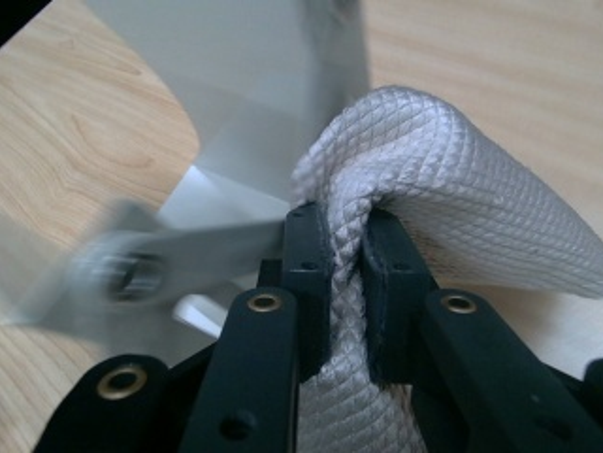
the cloth seen at x=470, y=199–the surface at x=513, y=27 distance ... 21.7 centimetres.
farther from camera (the surface at x=560, y=312 vs the cloth seen at x=470, y=199) ... The surface at x=560, y=312.
depth order the surface at x=121, y=382 vs the surface at x=513, y=27 - farther ... The surface at x=513, y=27.
the surface at x=392, y=391-the surface at x=487, y=85 closer to camera ... The surface at x=392, y=391.
distance the surface at x=487, y=85 to the surface at x=65, y=44 ... 35.5 centimetres.
farther from camera (the surface at x=65, y=44 vs the surface at x=451, y=50) ... The surface at x=65, y=44.
the surface at x=560, y=312 / the surface at x=392, y=391 distance ... 13.7 centimetres.
